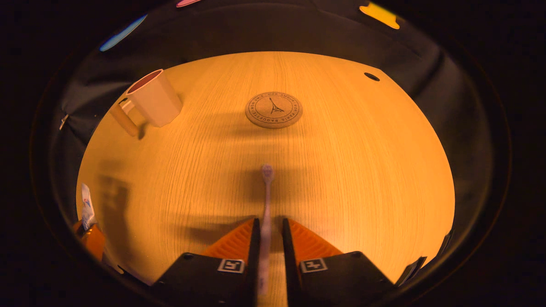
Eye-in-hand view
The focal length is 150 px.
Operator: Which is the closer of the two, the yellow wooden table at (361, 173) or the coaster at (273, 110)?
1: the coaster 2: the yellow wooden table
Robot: 2
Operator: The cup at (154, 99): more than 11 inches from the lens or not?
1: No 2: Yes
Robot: 1
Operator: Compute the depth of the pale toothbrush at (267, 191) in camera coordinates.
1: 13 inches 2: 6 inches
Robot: 2
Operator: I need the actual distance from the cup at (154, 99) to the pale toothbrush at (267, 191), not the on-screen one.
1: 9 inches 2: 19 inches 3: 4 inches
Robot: 1
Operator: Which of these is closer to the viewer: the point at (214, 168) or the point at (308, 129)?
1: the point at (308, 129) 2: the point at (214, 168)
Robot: 2
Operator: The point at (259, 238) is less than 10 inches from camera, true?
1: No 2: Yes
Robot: 2
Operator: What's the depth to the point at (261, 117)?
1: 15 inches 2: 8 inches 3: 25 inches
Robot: 2
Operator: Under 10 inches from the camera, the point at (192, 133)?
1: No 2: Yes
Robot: 2
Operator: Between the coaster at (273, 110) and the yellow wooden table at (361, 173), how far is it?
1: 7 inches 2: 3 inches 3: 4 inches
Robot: 1
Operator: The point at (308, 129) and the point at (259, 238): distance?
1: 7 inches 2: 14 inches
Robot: 1
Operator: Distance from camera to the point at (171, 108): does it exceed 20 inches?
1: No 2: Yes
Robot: 1
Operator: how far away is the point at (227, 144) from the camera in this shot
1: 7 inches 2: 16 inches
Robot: 1
